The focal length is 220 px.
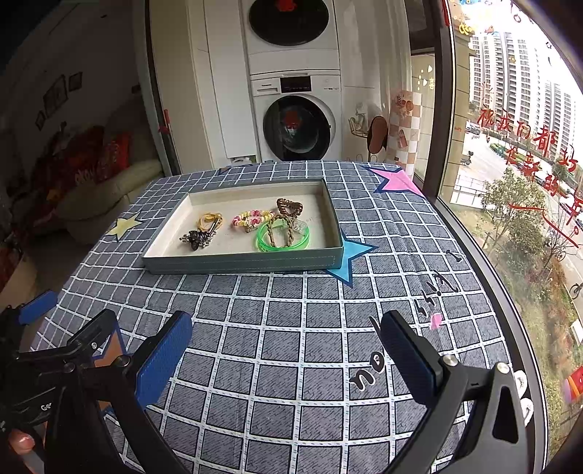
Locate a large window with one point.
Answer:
(510, 164)

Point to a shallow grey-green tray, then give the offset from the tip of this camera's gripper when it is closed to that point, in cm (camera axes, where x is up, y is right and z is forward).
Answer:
[241, 263], offset (1.8, -5.8, 15.5)

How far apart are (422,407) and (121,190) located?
1.416m

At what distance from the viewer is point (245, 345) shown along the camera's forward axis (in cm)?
21.7

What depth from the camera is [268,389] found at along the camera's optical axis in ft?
0.589

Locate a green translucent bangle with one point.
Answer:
[283,239]

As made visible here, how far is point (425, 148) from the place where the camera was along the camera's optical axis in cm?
104.2

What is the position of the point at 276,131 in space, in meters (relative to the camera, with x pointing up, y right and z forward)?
(0.789, -0.063, 1.360)

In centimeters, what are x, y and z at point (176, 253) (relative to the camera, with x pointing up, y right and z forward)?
(-0.7, -18.0, 34.1)

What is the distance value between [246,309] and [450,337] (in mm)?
242

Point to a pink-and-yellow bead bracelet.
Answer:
[253, 218]

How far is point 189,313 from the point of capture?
0.252 meters

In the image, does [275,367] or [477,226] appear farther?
[477,226]

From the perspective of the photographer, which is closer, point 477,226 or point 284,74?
point 477,226

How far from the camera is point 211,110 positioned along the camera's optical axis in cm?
123.7

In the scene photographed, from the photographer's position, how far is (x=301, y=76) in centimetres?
112.6

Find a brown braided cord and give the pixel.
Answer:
(288,215)

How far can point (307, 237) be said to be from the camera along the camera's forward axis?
317mm

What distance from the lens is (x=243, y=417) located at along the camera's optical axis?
158mm

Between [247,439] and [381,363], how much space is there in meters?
0.146

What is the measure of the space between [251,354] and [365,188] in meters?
0.397

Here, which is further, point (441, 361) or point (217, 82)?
point (217, 82)
